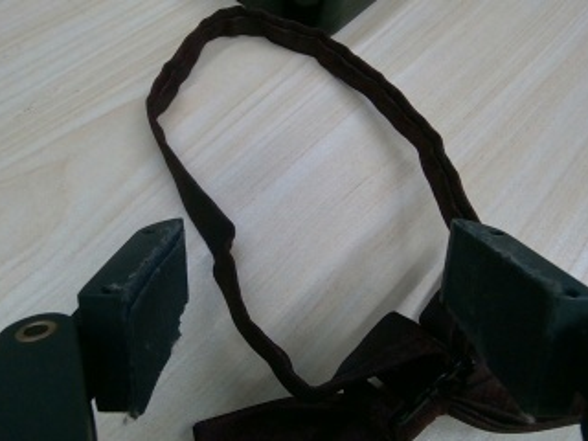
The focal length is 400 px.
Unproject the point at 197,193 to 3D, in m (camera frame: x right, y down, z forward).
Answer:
(-0.036, -0.010, 0.148)

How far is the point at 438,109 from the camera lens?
17.8 centimetres

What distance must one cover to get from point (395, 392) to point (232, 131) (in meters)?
0.114

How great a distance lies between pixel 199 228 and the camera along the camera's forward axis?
14.5 centimetres

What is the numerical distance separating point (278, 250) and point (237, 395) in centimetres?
5.0

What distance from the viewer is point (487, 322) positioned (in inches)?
3.25

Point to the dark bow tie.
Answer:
[370,386]

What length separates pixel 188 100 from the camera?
17.0 centimetres

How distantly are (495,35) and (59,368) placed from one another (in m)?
0.228

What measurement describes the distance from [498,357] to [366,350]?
0.049m

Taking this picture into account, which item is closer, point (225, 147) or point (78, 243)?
point (78, 243)

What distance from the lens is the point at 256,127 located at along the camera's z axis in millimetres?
166

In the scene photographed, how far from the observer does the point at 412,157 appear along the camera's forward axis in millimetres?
166

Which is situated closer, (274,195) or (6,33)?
(274,195)

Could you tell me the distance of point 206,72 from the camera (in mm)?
177

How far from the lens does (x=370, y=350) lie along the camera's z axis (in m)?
0.121

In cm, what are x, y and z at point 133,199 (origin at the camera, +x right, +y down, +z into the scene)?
(-6.1, -0.8, 14.8)
